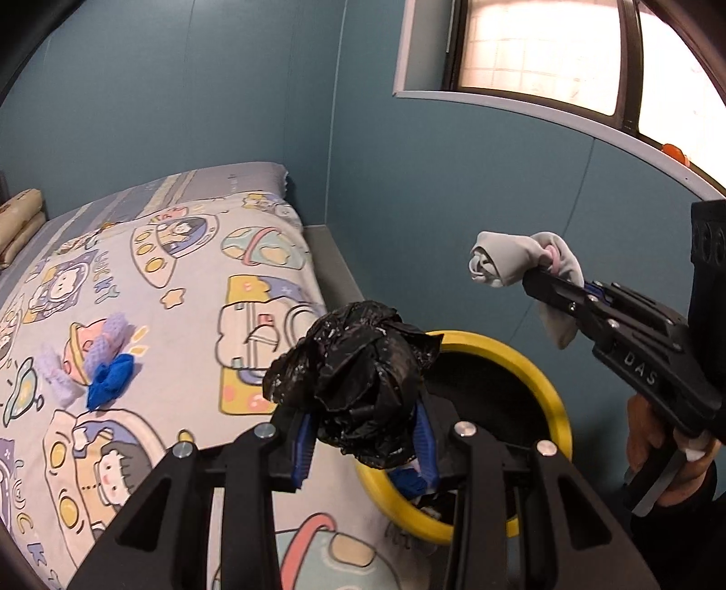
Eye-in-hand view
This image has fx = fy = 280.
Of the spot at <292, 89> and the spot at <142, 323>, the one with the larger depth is the spot at <292, 89>.
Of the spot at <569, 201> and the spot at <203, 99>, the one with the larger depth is the spot at <203, 99>.
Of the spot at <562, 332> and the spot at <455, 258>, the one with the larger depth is the spot at <455, 258>.
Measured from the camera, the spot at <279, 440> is 2.9 in away.
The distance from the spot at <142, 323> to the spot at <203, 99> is 55.1 in.
